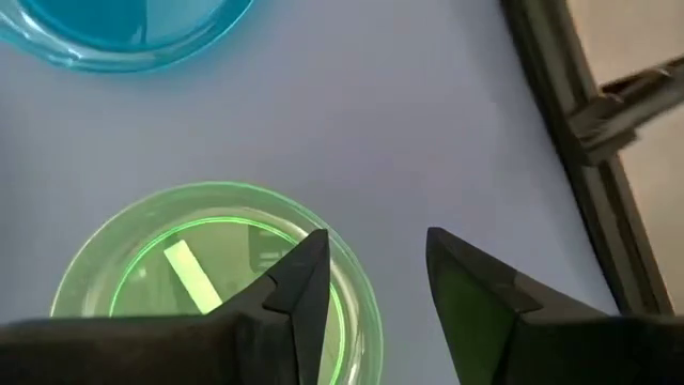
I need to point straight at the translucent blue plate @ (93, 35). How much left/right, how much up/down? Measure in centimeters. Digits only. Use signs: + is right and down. [-13.9, -7.0]
